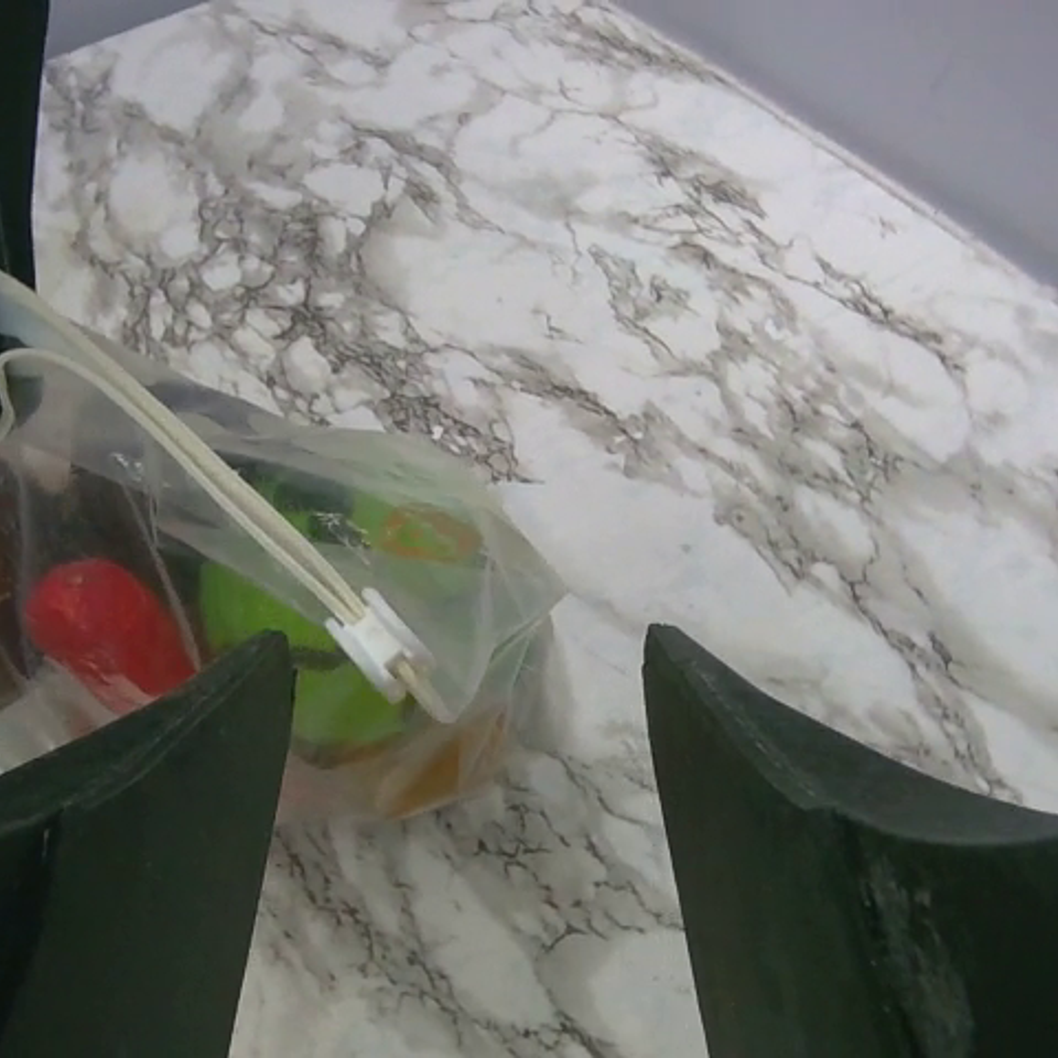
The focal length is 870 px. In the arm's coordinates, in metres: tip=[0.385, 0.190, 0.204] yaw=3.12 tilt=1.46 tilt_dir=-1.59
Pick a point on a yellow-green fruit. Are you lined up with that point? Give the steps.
Yellow-green fruit: pixel (340, 710)
Going straight down, the gripper lands at: (493, 886)
Error right in the picture: about -0.034 m
Error up in the picture: about 0.017 m
Picture right, in the arm's axes = (cos(yaw), sin(yaw)) = (cos(3.12), sin(3.12)) = (-1.000, 0.022)
Picture up, in the arm's axes = (-sin(yaw), cos(yaw)) = (-0.022, -1.000)
Move = error right * picture right + error up * picture up = -0.034 * (-1.000, 0.022) + 0.017 * (-0.022, -1.000) = (0.034, -0.018) m
Target = tip + move = (0.385, 0.190) + (0.034, -0.018) = (0.419, 0.172) m
Length of the move = sqrt(0.034^2 + (-0.018)^2) = 0.038 m
Lined up (within 0.02 m)? 0.038 >= 0.02, so no
